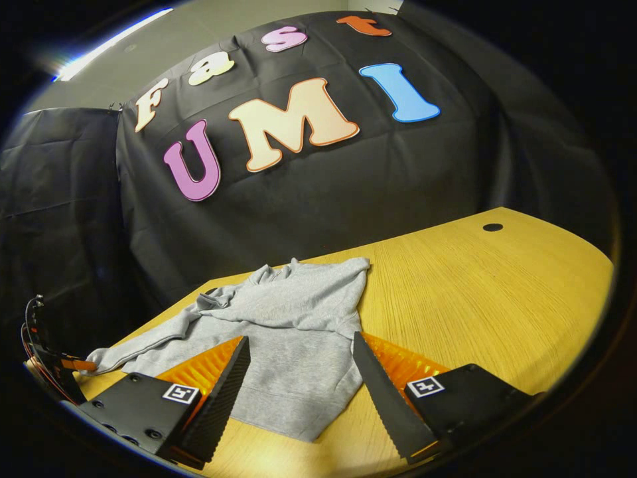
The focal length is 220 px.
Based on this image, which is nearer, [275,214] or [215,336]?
[215,336]

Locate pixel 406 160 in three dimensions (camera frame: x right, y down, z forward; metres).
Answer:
(0.267, -0.266, 0.561)

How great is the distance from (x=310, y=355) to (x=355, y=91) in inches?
30.61

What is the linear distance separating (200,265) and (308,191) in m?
0.571

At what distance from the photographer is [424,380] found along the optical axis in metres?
0.065

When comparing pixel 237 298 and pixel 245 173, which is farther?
pixel 245 173

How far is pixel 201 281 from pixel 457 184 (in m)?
1.075

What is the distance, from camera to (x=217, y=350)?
0.108 meters

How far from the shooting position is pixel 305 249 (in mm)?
704

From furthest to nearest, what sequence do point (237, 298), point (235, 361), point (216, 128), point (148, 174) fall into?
point (148, 174) → point (216, 128) → point (237, 298) → point (235, 361)

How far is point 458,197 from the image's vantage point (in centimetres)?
56.6

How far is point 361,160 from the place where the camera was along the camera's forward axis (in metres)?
0.582

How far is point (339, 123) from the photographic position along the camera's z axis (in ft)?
1.832

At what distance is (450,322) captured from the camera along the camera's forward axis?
0.659 feet

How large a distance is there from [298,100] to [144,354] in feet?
2.950

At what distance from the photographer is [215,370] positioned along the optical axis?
84 mm

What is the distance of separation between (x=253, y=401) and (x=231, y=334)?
191 millimetres

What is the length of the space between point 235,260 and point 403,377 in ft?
2.537

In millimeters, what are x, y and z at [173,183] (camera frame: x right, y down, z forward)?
(-578, -263, 690)

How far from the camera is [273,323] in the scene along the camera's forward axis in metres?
0.328

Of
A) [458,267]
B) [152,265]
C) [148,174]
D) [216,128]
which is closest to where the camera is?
[458,267]

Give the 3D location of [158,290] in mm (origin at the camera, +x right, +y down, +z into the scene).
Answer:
(-844, 308, 871)

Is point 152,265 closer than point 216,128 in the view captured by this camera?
No
